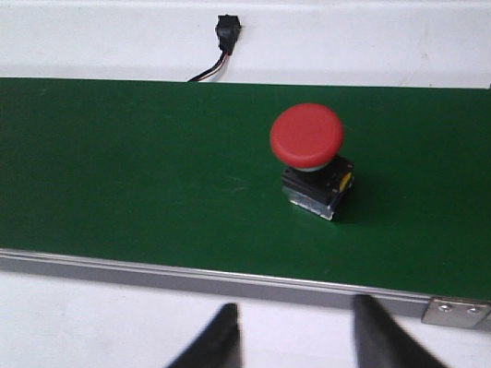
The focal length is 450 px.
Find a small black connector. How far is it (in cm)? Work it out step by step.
Pixel: (228, 27)
Opposite edges: (216, 31), (238, 36)
Apparent size = √((238 − 216)² + (36 − 31)²) = 23 px
True size ≈ 2.1 cm
Depth = focal length × true size / apparent size = 450 × 2.1 / 23 = 41.1 cm
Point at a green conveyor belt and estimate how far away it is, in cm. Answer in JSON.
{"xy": [468, 203], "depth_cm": 28.1}
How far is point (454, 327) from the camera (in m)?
0.314
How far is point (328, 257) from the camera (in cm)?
28.0
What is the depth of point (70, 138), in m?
0.346
